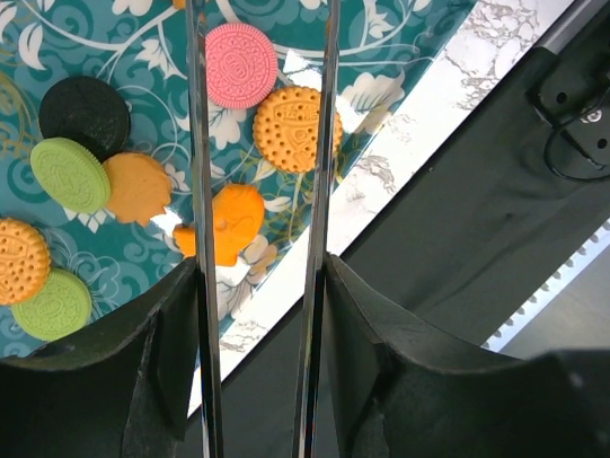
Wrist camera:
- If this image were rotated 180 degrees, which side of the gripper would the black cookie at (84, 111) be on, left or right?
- Right.
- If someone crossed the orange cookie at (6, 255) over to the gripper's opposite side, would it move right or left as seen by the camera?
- Right.
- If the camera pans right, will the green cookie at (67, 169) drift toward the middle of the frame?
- No.
